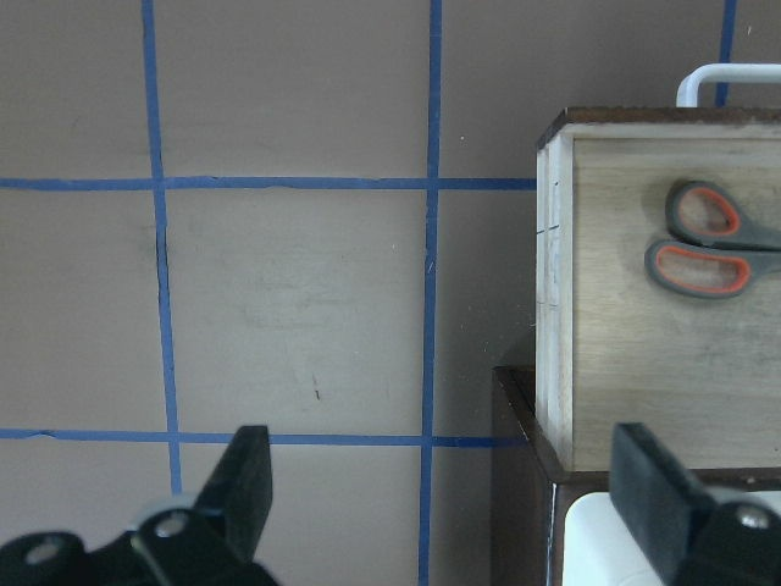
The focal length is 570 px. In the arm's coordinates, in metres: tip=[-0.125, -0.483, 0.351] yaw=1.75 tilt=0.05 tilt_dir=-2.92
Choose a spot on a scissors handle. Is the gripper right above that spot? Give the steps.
Scissors handle: at (703, 216)
Spot straight below the gripper: (423, 271)
Error right in the image ≈ 0.192 m
Error up in the image ≈ 0.048 m
Image right, in the arm's axes = (cos(yaw), sin(yaw)) = (cos(1.75), sin(1.75)) = (-0.178, 0.984)
Image up, in the arm's axes = (-sin(yaw), cos(yaw)) = (-0.984, -0.178)
Move = error right × image right + error up × image up = 0.192 × (-0.178, 0.984) + 0.048 × (-0.984, -0.178) = (-0.081, 0.180) m
Goal = tip + move = (-0.125, -0.483) + (-0.081, 0.180) = (-0.206, -0.303) m
Length of the move = √((-0.081)² + 0.180²) = 0.197 m
Lined up (within 0.02 m)? 0.197 ≥ 0.02, so no
